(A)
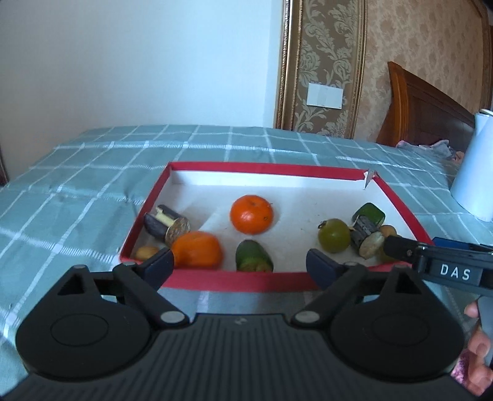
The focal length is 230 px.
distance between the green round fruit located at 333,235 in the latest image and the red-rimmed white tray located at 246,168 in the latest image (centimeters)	15.7
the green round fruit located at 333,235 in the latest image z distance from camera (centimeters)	21.0
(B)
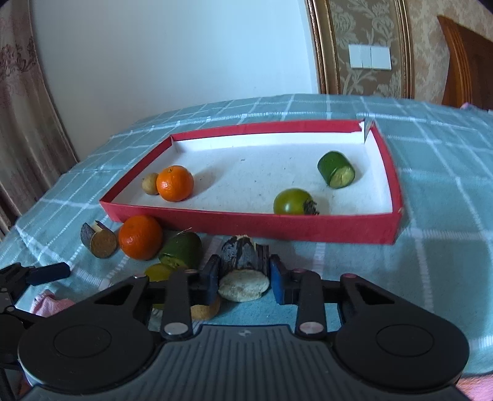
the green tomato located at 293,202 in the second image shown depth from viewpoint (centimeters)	17.9
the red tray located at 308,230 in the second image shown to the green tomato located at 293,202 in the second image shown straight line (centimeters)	2.6
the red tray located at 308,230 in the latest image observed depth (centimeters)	16.7
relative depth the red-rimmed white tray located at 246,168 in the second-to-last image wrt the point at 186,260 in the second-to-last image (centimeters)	15.2
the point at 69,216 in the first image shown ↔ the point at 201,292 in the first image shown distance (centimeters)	20.9
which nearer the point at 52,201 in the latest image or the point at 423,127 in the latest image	point at 423,127 in the latest image
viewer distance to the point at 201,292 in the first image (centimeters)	17.6
